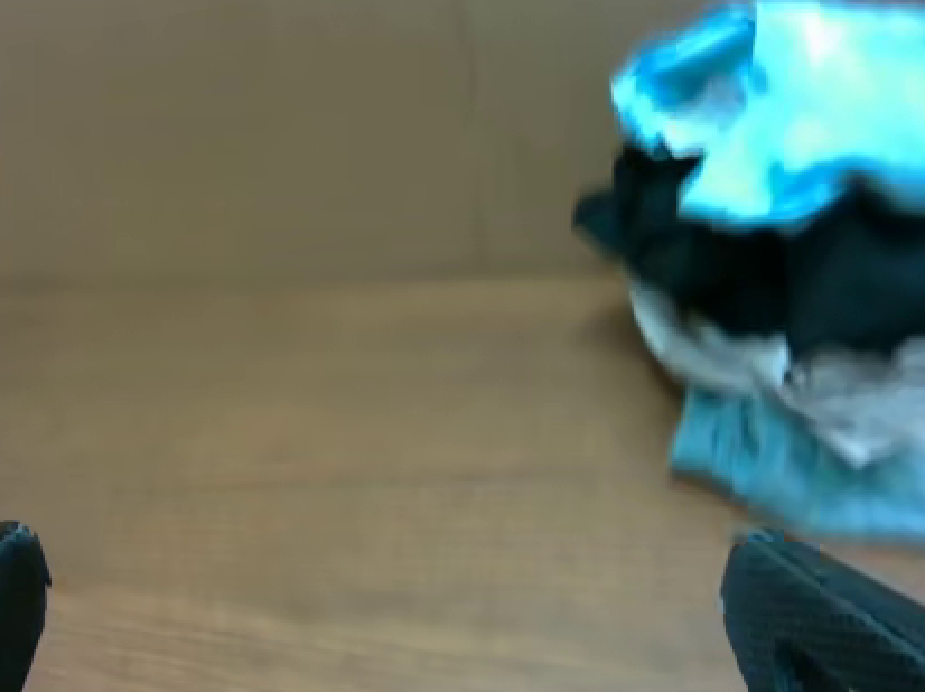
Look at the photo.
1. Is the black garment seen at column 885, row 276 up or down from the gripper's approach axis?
down
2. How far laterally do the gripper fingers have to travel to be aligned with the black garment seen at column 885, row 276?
20.1 centimeters right
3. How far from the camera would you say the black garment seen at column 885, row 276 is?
29.0 centimeters
